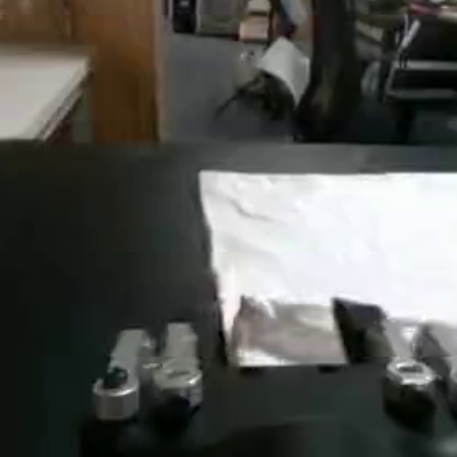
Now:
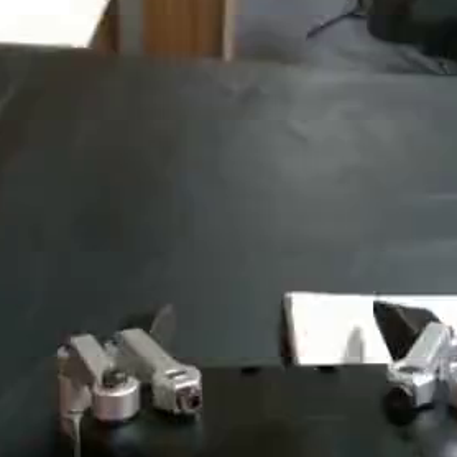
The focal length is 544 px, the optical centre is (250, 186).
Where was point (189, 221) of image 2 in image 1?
[82, 220]
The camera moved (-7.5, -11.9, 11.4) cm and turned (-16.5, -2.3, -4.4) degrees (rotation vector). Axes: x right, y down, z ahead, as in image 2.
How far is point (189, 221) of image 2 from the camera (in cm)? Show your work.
Same point in image 1: (82, 220)
Lens distortion: small
With the camera's turn undone = (82, 220) rotated by (16.5, 2.3, 4.4) degrees = (106, 49)
Disparity in y = 49 − 221 = -172 px
Pixels from centre = 49 − 186 = -137 px
Depth = (focal length × move down − pixels from centre × move ahead) ÷ disparity = (544 × (-11.9) − (-137) × 11.4) ÷ (-172) = (-6473.6 − (-1561.8)) ÷ (-172) = -4911.8 ÷ (-172) = 28.6 cm
